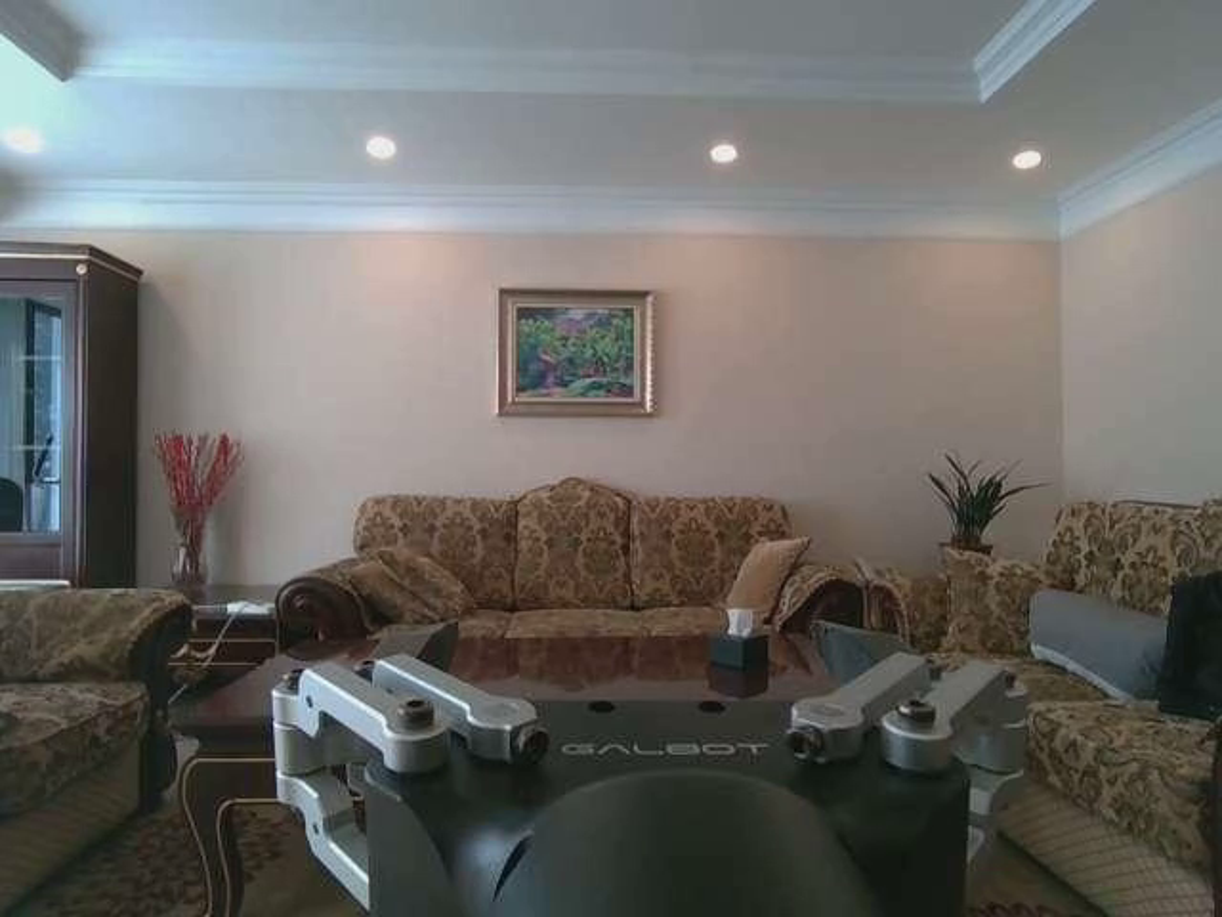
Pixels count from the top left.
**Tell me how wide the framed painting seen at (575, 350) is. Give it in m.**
0.80 metres

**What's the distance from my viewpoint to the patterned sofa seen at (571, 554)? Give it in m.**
3.53 metres

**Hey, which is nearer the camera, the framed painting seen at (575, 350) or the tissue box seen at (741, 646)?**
the tissue box

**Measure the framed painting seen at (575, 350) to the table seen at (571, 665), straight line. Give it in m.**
2.08 metres

